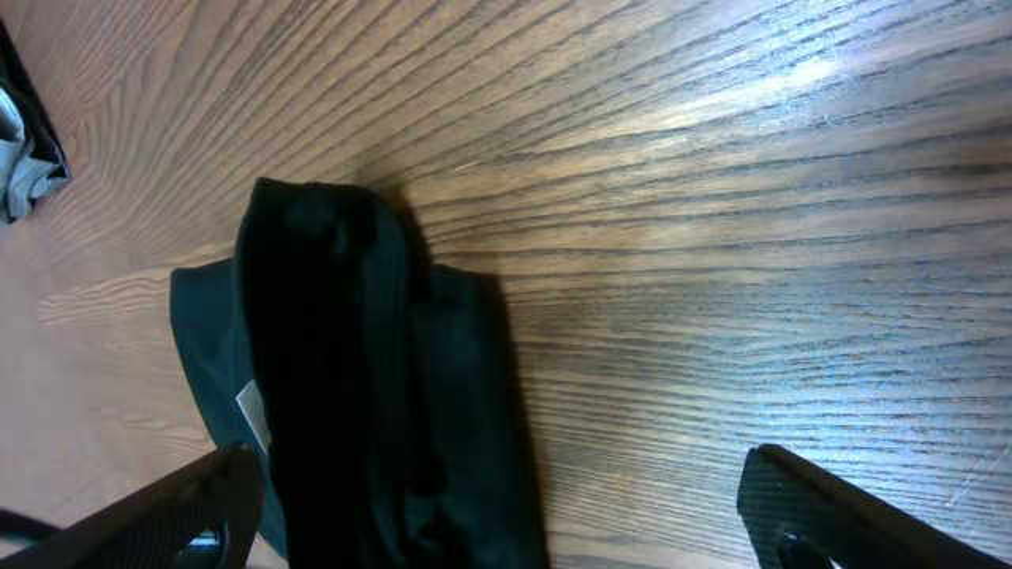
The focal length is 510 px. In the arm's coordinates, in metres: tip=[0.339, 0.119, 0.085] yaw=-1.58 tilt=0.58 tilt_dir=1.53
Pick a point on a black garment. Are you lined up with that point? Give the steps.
Black garment: pixel (373, 353)
Going straight down, the gripper lands at: (664, 292)
Error right in the picture: about -0.108 m
Error up in the picture: about -0.045 m
Picture right, in the arm's axes = (cos(yaw), sin(yaw)) = (cos(-1.58), sin(-1.58)) = (-0.009, -1.000)
Picture up, in the arm's axes = (-sin(yaw), cos(yaw)) = (1.000, -0.009)
Move = error right * picture right + error up * picture up = -0.108 * (-0.009, -1.000) + (-0.045) * (1.000, -0.009) = (-0.044, 0.108) m
Target = tip + move = (0.339, 0.119) + (-0.044, 0.108) = (0.295, 0.227) m
Length of the move = sqrt((-0.044)^2 + 0.108^2) = 0.117 m
Lined up (within 0.02 m)? 0.117 >= 0.02, so no
